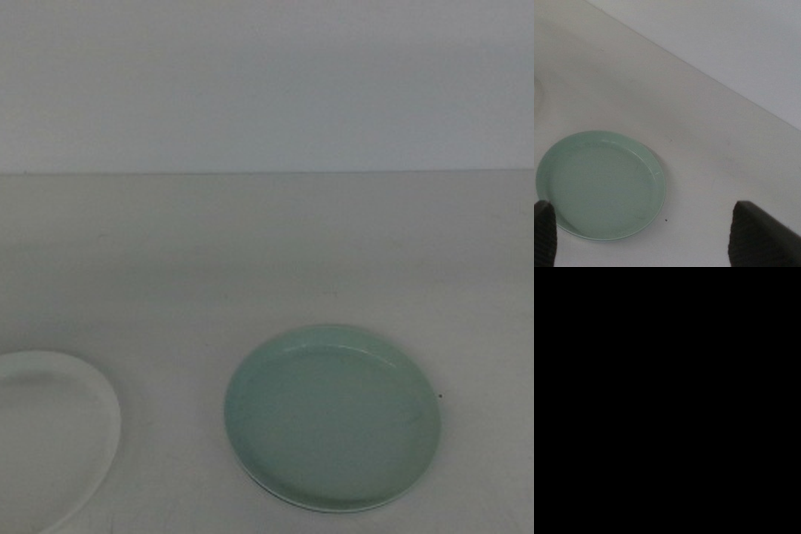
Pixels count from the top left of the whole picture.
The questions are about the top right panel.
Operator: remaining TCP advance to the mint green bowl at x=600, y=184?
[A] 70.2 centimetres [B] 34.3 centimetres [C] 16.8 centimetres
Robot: [B] 34.3 centimetres
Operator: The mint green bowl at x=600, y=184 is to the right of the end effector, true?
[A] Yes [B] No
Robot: [B] No
